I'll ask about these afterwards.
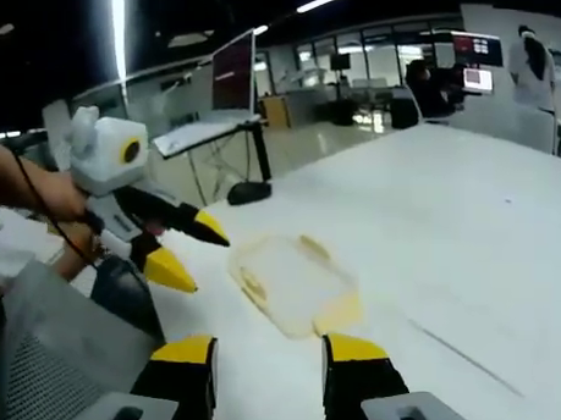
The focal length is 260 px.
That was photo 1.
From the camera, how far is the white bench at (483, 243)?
Roughly 11.6 inches.
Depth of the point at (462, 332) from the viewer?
That's 7.6 inches.
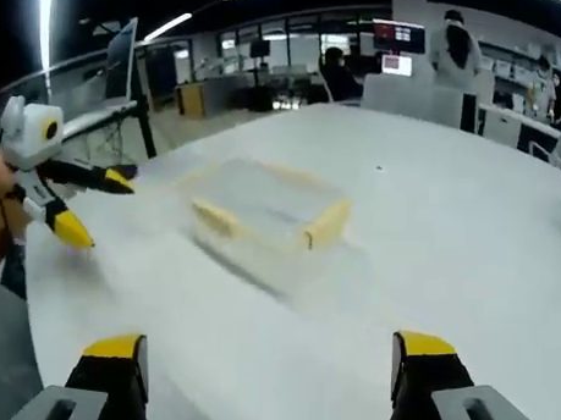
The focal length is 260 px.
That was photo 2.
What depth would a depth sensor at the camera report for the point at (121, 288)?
9.4 inches, roughly.
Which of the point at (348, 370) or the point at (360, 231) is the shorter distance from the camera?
The point at (348, 370) sits closer.
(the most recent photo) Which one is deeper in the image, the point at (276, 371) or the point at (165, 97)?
Looks like the point at (165, 97).
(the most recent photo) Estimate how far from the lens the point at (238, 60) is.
It's about 190.3 inches away.
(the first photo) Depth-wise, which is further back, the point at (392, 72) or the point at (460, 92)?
The point at (392, 72) is farther.
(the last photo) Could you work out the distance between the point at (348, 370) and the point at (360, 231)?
approx 7.1 inches
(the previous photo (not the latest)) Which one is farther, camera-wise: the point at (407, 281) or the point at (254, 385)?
That would be the point at (407, 281).
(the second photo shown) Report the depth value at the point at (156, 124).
Somewhere near 166.7 inches.
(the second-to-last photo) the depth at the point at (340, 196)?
Close to 19.6 inches.
